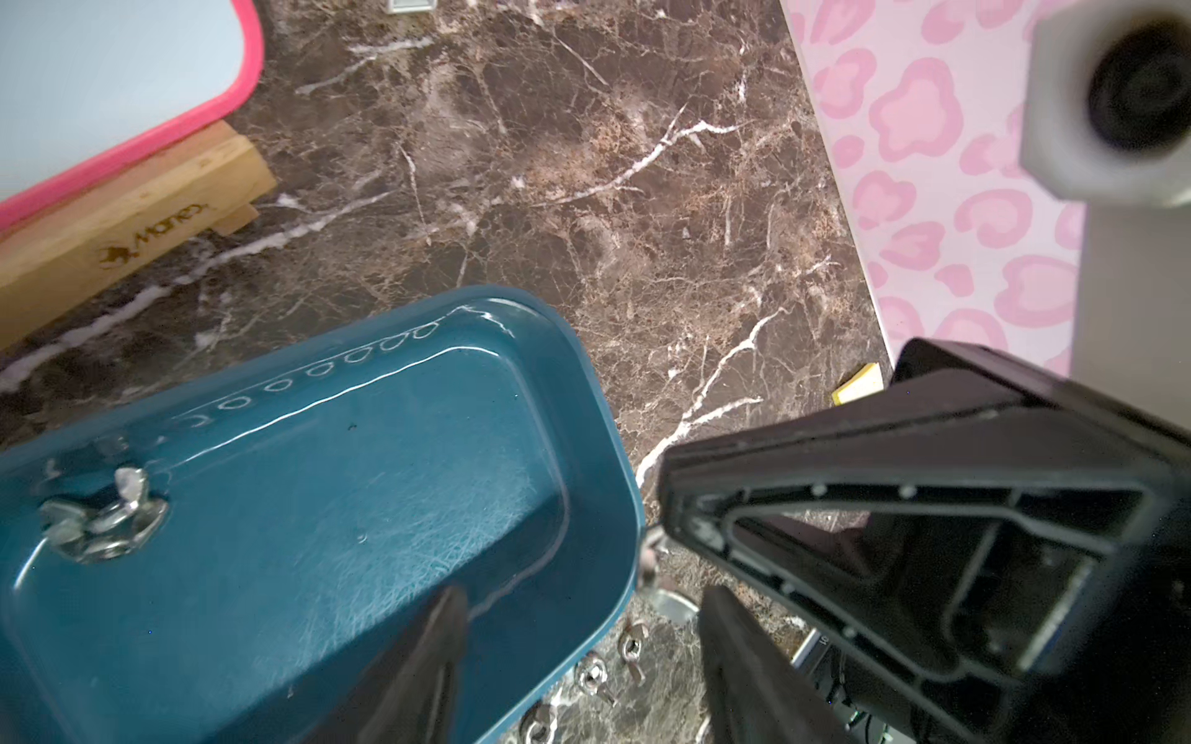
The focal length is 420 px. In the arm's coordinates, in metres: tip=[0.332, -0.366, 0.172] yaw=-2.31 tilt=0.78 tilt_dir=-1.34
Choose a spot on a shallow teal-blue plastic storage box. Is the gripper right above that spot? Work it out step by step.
Shallow teal-blue plastic storage box: pixel (599, 413)
Where the gripper would land: (446, 508)
Gap right in the picture ~ 0.059 m
Gap up in the picture ~ 0.047 m
Picture right, in the arm's axes = (cos(yaw), sin(yaw)) = (cos(-2.31), sin(-2.31)) = (-0.674, -0.739)
Picture up, in the arm's axes = (-sin(yaw), cos(yaw)) = (0.739, -0.674)
Move = gap right * picture right + gap up * picture up = 0.059 * (-0.674, -0.739) + 0.047 * (0.739, -0.674) = (-0.005, -0.075) m
Target = tip + move = (0.332, -0.366) + (-0.005, -0.075) = (0.327, -0.441) m
Length of the move = sqrt((-0.005)**2 + (-0.075)**2) = 0.075 m
Lined up (within 0.02 m)? 0.075 >= 0.02, so no
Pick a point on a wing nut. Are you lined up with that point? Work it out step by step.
Wing nut: pixel (103, 515)
Where the gripper would land: (446, 508)
Gap right in the picture ~ -0.129 m
Gap up in the picture ~ 0.008 m
Picture right, in the arm's axes = (cos(yaw), sin(yaw)) = (cos(-2.31), sin(-2.31)) = (-0.674, -0.739)
Picture up, in the arm's axes = (-sin(yaw), cos(yaw)) = (0.739, -0.674)
Move = gap right * picture right + gap up * picture up = -0.129 * (-0.674, -0.739) + 0.008 * (0.739, -0.674) = (0.093, 0.090) m
Target = tip + move = (0.332, -0.366) + (0.093, 0.090) = (0.425, -0.276) m
Length of the move = sqrt(0.093**2 + 0.090**2) = 0.129 m
Lined up (within 0.02 m)? 0.129 >= 0.02, so no
